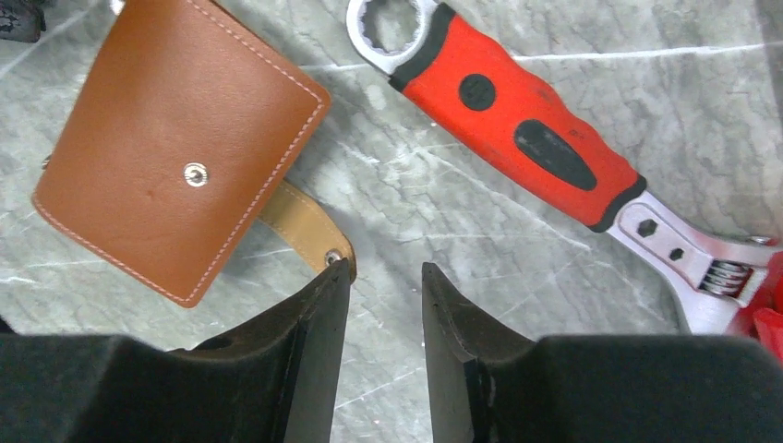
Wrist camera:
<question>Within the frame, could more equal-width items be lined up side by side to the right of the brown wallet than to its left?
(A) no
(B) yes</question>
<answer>(B)</answer>
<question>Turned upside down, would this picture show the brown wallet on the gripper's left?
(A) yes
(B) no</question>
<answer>(B)</answer>
